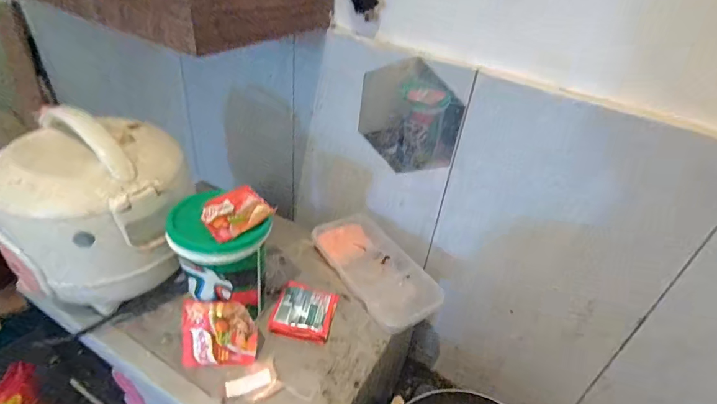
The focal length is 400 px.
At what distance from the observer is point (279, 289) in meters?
0.58

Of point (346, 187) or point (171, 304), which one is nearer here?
point (171, 304)

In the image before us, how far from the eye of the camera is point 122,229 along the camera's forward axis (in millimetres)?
437

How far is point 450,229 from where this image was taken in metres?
0.63

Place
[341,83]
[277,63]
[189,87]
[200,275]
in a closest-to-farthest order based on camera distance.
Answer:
[200,275], [341,83], [277,63], [189,87]

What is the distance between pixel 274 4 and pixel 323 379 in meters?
0.46

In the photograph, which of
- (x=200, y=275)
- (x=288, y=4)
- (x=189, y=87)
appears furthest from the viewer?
(x=189, y=87)

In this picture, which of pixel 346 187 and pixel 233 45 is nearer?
pixel 233 45

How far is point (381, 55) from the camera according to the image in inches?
22.59

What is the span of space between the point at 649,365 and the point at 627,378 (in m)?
0.04

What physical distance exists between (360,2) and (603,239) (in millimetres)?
442

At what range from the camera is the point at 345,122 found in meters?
0.65

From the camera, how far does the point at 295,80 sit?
675 mm

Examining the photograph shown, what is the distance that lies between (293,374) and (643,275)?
17.48 inches

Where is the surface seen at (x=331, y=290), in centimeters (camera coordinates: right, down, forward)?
(-4.0, 13.3, 60.2)

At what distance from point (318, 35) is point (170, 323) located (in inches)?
17.71

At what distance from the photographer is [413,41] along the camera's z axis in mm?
655

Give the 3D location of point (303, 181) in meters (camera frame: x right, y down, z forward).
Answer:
(-0.108, -0.041, 0.781)

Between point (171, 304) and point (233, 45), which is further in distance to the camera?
point (171, 304)

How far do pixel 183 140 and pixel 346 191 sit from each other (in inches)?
17.89

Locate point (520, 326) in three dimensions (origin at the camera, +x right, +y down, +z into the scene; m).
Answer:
(0.260, 0.200, 0.640)

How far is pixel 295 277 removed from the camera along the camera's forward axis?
60.9 cm

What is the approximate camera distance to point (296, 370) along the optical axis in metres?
0.48
